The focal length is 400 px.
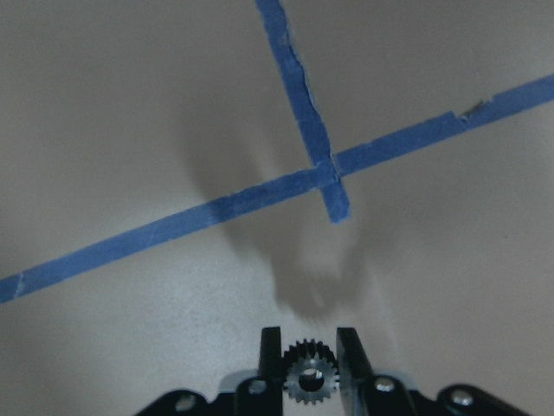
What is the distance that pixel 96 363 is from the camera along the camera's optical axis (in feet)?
0.596

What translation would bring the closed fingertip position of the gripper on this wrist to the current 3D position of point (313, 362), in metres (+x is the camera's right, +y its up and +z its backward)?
(0.001, 0.002, 0.014)

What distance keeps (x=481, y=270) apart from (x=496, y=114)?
0.067 m

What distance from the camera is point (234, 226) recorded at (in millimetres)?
168

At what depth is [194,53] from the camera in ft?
0.498

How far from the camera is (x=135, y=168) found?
0.162m

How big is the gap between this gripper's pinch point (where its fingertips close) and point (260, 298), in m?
0.031

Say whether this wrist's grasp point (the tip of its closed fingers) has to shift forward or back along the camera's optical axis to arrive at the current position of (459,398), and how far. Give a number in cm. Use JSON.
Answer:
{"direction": "back", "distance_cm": 5.7}

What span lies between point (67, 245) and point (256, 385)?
10.5cm

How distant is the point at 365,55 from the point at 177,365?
155 millimetres

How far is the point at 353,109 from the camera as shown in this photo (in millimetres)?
158

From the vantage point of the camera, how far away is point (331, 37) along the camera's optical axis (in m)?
0.152

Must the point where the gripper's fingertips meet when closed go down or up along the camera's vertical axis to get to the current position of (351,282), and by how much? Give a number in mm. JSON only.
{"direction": "up", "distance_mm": 25}

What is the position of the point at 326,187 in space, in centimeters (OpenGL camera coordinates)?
(2.0, 0.8, -16.5)

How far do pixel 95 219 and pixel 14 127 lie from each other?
4.7cm

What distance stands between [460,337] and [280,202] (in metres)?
0.104

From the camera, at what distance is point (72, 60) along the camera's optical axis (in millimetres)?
151

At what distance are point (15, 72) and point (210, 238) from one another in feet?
0.321

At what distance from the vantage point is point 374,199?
0.167m

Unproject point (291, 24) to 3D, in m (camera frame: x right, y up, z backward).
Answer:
(0.005, 0.068, -0.150)

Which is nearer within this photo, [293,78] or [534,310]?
[293,78]

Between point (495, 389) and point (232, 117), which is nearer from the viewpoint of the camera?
point (232, 117)

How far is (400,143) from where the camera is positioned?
0.162m

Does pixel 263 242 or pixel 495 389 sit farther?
pixel 495 389

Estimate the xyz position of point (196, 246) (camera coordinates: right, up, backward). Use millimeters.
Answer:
(-35, -16, -170)
